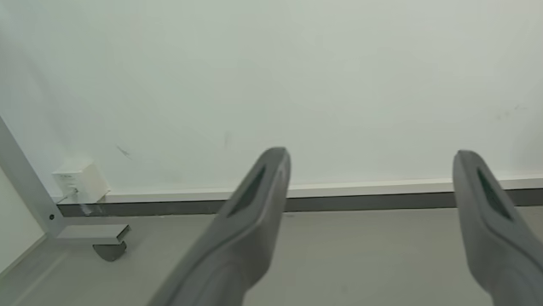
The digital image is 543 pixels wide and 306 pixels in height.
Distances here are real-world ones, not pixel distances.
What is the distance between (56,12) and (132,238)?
1.664ft

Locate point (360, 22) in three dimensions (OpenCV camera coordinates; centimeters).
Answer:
(14.4, -21.8, 68.0)

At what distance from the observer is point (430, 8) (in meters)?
0.621

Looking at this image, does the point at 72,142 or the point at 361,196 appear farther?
the point at 72,142

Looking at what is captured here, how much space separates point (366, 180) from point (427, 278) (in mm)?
240

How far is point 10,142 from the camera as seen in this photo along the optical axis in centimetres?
94.8

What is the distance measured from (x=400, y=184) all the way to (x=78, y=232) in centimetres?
69.3

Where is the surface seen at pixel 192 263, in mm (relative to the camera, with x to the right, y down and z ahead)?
(-14, 20, 82)

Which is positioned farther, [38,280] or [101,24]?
[38,280]

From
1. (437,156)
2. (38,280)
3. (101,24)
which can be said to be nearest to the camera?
(437,156)

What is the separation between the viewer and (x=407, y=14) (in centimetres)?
64.1

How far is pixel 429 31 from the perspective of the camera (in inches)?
25.21

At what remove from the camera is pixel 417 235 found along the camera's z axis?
771mm

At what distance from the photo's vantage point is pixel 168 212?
3.601 feet

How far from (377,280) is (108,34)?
688 mm

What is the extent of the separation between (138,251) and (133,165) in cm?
19.6

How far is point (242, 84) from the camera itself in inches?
32.87

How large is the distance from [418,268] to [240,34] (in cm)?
52.4

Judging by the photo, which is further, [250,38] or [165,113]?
[165,113]

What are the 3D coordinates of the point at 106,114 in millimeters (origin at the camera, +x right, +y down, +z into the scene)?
(-349, -85, 1011)

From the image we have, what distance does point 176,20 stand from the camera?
2.680 ft

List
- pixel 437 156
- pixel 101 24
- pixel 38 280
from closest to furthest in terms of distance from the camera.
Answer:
pixel 437 156
pixel 101 24
pixel 38 280

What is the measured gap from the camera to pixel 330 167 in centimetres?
86.3
